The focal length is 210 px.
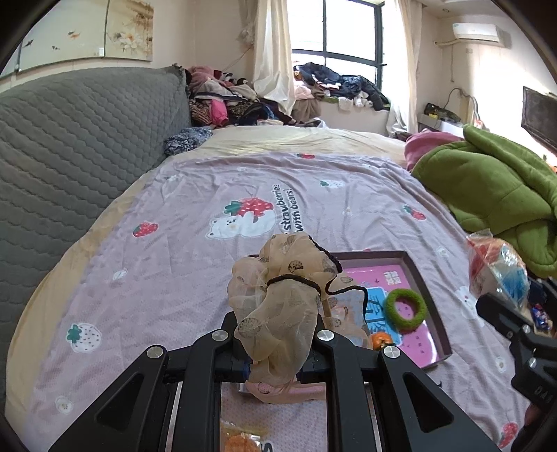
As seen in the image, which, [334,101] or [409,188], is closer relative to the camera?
[409,188]

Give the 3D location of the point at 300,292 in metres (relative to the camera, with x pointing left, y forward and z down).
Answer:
(-0.010, 0.081, 0.021)

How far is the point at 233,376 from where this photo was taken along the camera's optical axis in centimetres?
6.5

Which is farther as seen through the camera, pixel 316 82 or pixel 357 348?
pixel 316 82

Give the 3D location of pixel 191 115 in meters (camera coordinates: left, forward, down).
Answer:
(0.631, 1.339, -0.929)

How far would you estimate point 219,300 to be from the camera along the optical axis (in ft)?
1.042

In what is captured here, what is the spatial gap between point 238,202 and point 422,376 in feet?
1.715

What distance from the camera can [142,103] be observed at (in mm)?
766

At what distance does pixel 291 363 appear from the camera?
0.227 feet

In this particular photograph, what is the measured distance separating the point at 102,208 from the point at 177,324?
1.933 ft

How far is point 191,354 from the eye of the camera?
66 mm

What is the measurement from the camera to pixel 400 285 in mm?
330

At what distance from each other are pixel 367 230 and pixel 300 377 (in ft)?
1.443

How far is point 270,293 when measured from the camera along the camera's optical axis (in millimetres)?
81

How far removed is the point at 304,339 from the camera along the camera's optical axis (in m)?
0.072

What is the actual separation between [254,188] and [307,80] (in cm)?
239.0

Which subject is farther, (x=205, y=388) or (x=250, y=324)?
(x=250, y=324)
